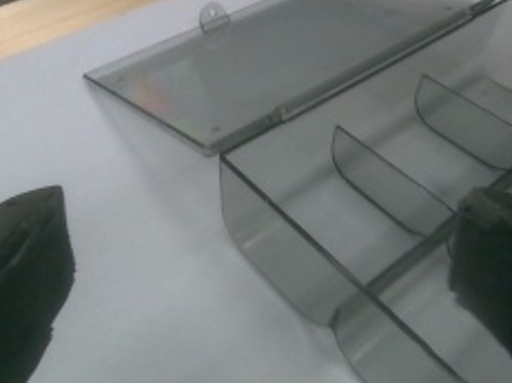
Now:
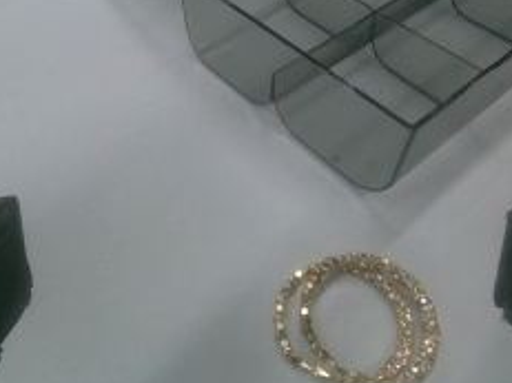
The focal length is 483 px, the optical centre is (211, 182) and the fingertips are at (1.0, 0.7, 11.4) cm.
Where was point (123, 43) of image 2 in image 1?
[142, 211]
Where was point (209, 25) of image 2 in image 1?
[249, 217]
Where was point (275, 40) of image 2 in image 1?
[333, 269]
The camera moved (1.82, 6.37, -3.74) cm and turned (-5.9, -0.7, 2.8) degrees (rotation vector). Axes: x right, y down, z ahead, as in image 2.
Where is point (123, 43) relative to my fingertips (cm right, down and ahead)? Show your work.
In image 1: (142, 211)
Lens distortion: small
Without the rotation = (142, 211) rotated by (5.9, 0.7, -2.8) degrees = (148, 164)
Disparity in y = 164 - 43 = 121 px
Pixels from centre = 164 - 182 = -18 px
Depth = (focal length * move down - pixels from centre * move ahead) / disparity = (483 * 6.37 - (-18) * (-3.74)) / 121 = (3076.71 - 67.32) / 121 = 3009.39 / 121 = 24.9 cm
Right of the camera = (x - centre x) * depth / focal length = (123 - 211) * 24.9 / 483 = -4.5 cm
Down from the camera = (y - centre y) * depth / focal length = (43 - 182) * 24.9 / 483 = -7.2 cm
Offset = (right, down, depth) - fingertips = (-4.5, -7.2, 24.9) - (1.0, 0.7, 11.4) = (-5.5, -7.9, 13.5) cm
Would the fingertips close on that exact spot? no
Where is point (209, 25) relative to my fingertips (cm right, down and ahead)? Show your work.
In image 1: (249, 217)
Lens distortion: small
Without the rotation = (249, 217) rotated by (5.9, 0.7, -2.8) degrees = (255, 165)
Disparity in y = 165 - 25 = 140 px
Pixels from centre = 165 - 182 = -17 px
Depth = (focal length * move down - pixels from centre * move ahead) / disparity = (483 * 6.37 - (-17) * (-3.74)) / 140 = (3076.71 - 63.58) / 140 = 3013.13 / 140 = 21.5 cm
Right of the camera = (x - centre x) * depth / focal length = (209 - 211) * 21.5 / 483 = -0.1 cm
Down from the camera = (y - centre y) * depth / focal length = (25 - 182) * 21.5 / 483 = -7.0 cm
Offset = (right, down, depth) - fingertips = (-0.1, -7.0, 21.5) - (1.0, 0.7, 11.4) = (-1.1, -7.7, 10.1) cm
Would the fingertips close on that exact spot? no
